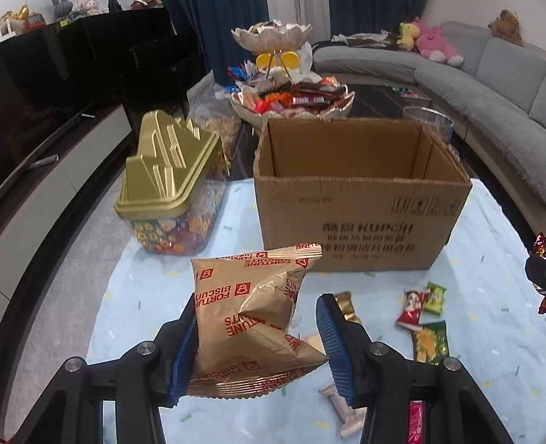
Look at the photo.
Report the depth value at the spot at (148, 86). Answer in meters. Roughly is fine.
It's 1.60 meters away.
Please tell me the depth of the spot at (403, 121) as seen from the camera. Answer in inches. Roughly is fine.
It's 12 inches away.
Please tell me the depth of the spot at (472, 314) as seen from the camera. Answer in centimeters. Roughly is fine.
About 26 centimeters.
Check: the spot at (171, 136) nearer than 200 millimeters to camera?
No
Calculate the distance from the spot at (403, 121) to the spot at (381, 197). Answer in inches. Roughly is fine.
The distance is about 6 inches.
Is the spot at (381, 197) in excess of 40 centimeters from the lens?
No
